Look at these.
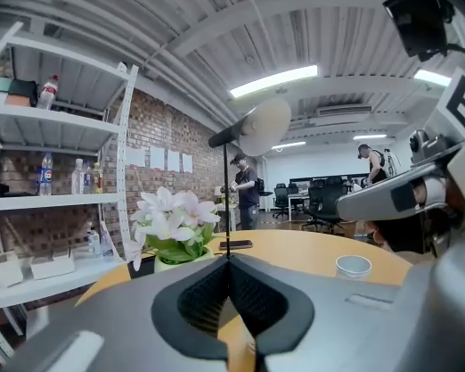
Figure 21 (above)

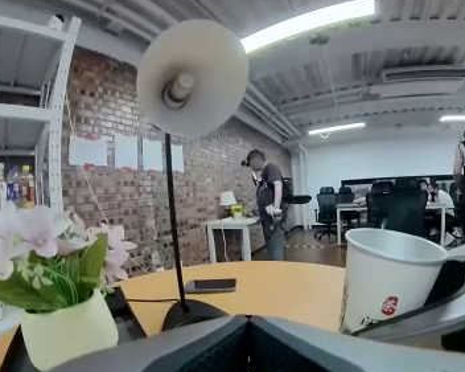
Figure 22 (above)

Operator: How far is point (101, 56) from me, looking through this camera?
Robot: roughly 1.42 meters
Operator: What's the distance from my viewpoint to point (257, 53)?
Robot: roughly 2.36 meters
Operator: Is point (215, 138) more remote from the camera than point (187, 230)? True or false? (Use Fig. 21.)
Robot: true
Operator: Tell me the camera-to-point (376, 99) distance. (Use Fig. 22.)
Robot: roughly 2.87 meters
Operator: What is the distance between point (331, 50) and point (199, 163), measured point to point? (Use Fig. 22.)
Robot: roughly 2.06 meters
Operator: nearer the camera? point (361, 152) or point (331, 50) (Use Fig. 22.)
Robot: point (331, 50)
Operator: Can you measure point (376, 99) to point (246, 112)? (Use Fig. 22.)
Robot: roughly 2.26 meters
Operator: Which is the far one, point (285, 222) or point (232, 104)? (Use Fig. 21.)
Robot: point (285, 222)
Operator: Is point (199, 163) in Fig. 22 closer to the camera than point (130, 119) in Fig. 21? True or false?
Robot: false
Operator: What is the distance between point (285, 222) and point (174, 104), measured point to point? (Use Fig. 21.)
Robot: roughly 3.72 meters
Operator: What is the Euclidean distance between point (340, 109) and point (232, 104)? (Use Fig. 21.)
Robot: roughly 2.46 meters
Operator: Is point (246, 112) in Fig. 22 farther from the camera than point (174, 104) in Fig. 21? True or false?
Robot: true
